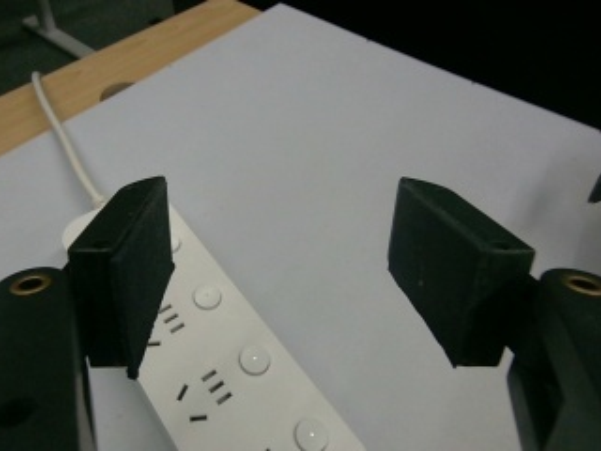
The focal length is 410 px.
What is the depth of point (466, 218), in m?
0.083
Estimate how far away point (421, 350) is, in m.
0.243
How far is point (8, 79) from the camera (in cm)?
148.1
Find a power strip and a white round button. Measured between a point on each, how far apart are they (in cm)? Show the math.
Power strip: at (235, 399), depth ≈ 18.8 cm
White round button: at (310, 429), depth ≈ 18.2 cm
Offset across the image ≈ 3.6 cm
Depth offset = 18.8 − 18.2 = 0.6 cm
Distance = √(offset across the image² + depth offset²) = √(3.6² + 0.6²) = 3.6 cm
